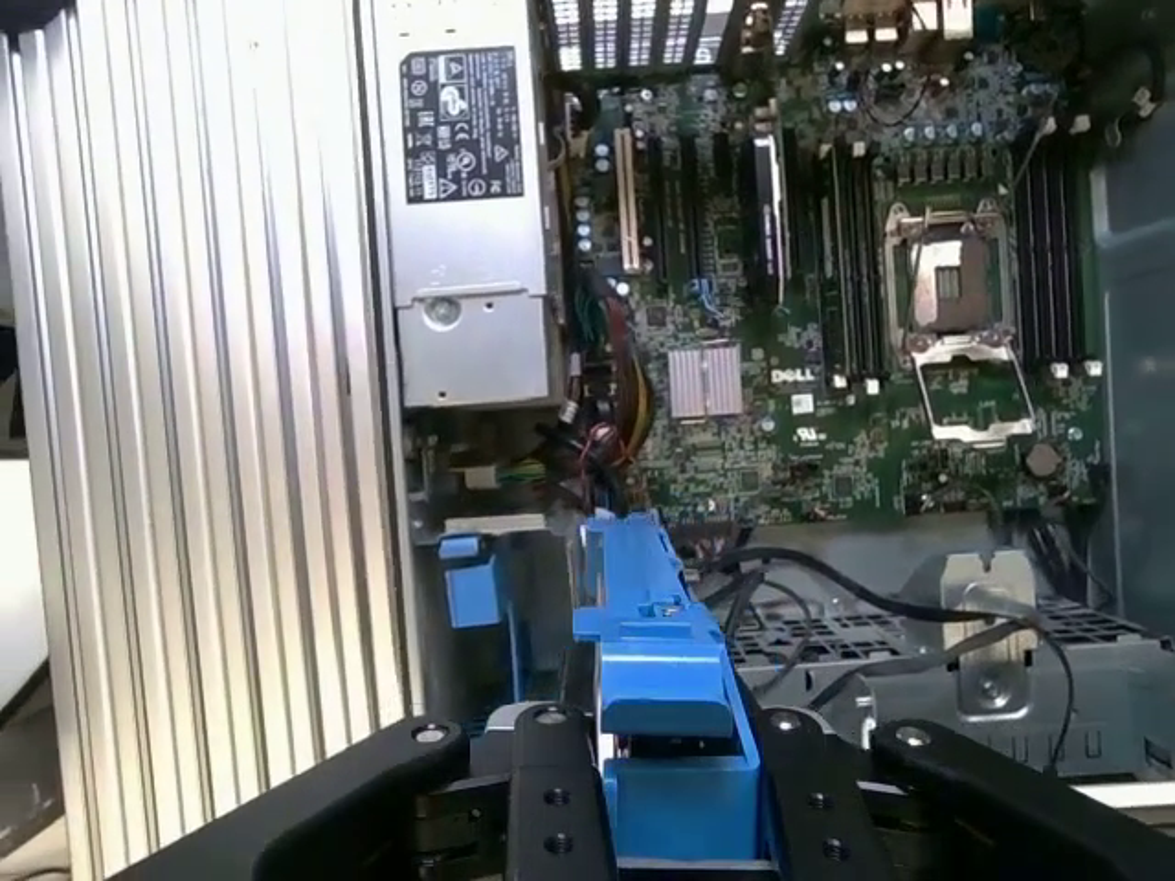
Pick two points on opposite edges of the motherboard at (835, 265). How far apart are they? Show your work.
Real size ≈ 29.3 cm
Opposite edges: (822, 56), (851, 518)
Apparent size = √((851 − 822)² + (518 − 56)²) = 463 px
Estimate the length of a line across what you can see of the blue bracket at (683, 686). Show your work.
Real size ≈ 2.1 cm
Opposite edges: (601, 703), (734, 677)
Apparent size = √((734 − 601)² + (703 − 677)²) = 136 px
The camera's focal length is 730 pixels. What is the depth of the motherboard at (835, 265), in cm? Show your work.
Distance = focal length × real size ÷ apparent size = 730 × 29.3 ÷ 463 = 46.2 cm
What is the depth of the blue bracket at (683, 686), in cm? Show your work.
Distance = focal length × real size ÷ apparent size = 730 × 2.1 ÷ 136 = 11.3 cm
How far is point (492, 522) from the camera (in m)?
0.329
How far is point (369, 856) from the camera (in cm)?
9.5
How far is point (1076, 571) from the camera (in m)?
0.477
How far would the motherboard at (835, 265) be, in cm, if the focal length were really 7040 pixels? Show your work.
Distance = focal length × real size ÷ apparent size = 7040 × 29.3 ÷ 463 = 445.5 cm
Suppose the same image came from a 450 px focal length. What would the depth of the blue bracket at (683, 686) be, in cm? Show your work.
Distance = focal length × real size ÷ apparent size = 450 × 2.1 ÷ 136 = 6.9 cm
